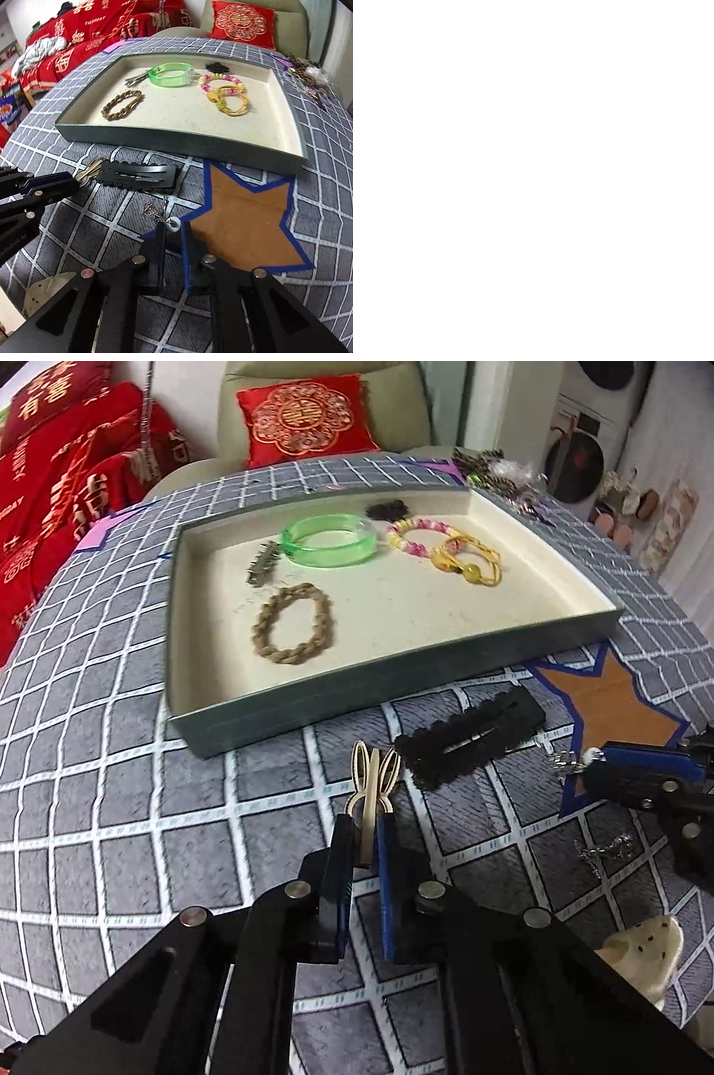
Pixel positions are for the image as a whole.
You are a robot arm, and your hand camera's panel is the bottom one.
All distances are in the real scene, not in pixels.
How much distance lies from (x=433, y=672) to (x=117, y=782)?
17.0cm

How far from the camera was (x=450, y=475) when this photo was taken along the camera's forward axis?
0.41 metres

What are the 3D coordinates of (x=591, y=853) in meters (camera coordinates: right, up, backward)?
(0.113, -0.064, -0.125)

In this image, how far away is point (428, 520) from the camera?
273 millimetres

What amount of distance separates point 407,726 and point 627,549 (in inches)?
97.01

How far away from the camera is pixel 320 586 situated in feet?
0.71

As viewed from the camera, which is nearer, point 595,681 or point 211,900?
point 211,900

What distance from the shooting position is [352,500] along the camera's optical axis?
0.27m

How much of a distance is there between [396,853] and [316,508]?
287 mm

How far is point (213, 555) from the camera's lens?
249mm

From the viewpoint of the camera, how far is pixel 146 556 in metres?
0.27

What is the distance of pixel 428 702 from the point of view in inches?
6.54

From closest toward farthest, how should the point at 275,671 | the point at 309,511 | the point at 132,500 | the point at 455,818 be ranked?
1. the point at 455,818
2. the point at 275,671
3. the point at 309,511
4. the point at 132,500

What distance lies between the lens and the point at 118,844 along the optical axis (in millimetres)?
123

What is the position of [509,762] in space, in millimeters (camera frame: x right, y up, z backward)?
(74, -21, -151)

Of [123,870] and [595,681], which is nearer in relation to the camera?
[123,870]

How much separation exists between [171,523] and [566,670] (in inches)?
16.87
